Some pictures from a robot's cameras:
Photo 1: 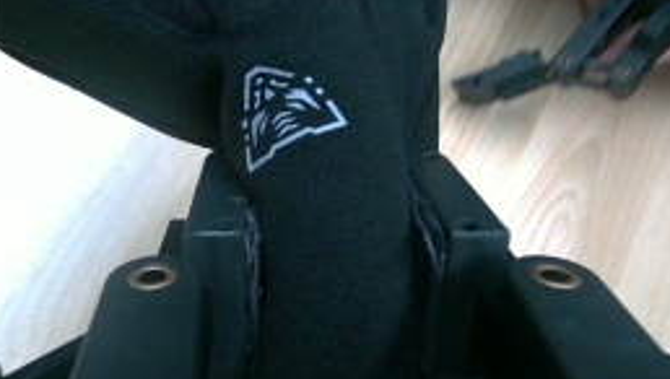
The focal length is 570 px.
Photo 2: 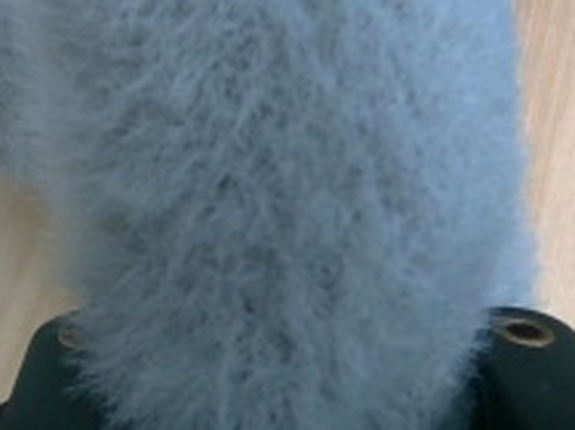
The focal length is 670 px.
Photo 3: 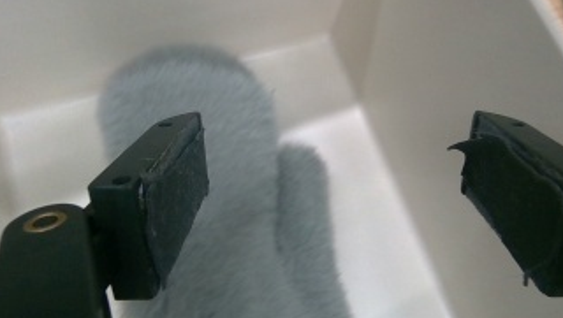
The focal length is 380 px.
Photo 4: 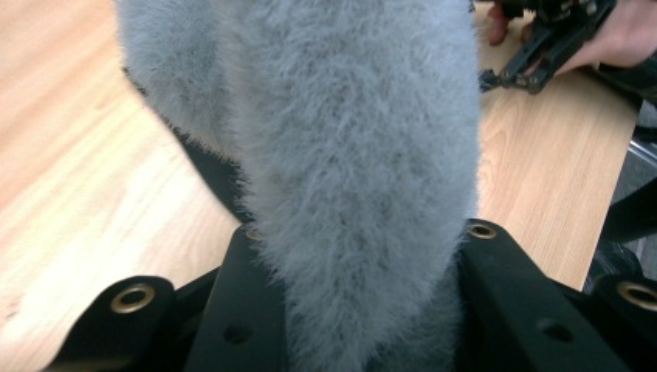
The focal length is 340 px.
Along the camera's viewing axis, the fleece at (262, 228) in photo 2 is 6.1 cm out.
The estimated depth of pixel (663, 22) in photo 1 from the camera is 24.2 cm.
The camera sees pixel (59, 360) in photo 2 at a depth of 7.5 cm.
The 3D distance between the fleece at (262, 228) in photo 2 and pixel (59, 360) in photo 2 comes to 3.2 cm.
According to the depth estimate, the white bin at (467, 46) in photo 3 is 15.3 cm from the camera.
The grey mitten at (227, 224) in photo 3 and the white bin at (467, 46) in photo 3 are 15.0 cm apart.
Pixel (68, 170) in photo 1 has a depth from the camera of 21.4 cm.
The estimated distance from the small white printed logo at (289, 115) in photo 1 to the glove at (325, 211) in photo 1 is 1.8 cm.
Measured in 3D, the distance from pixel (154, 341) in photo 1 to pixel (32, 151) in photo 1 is 18.3 cm.
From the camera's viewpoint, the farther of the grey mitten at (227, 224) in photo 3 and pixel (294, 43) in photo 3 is pixel (294, 43) in photo 3.
